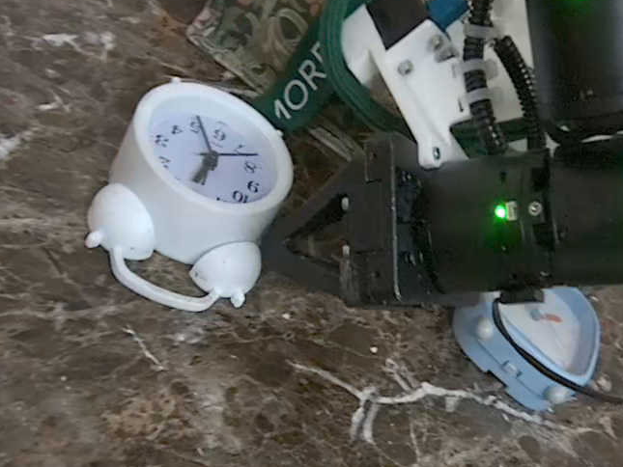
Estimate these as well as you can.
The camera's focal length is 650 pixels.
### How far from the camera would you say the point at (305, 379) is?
33.3 cm

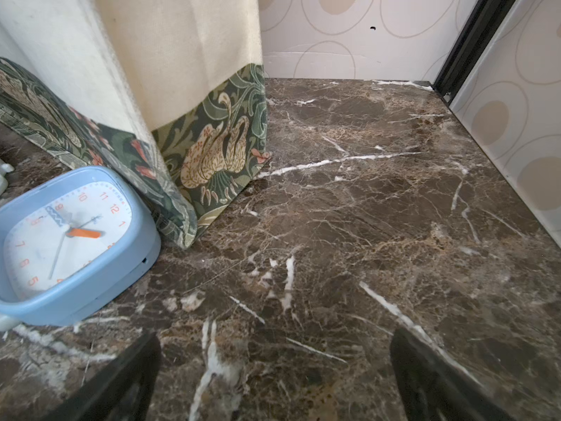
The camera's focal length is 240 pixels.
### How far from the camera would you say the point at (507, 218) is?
22.3 cm

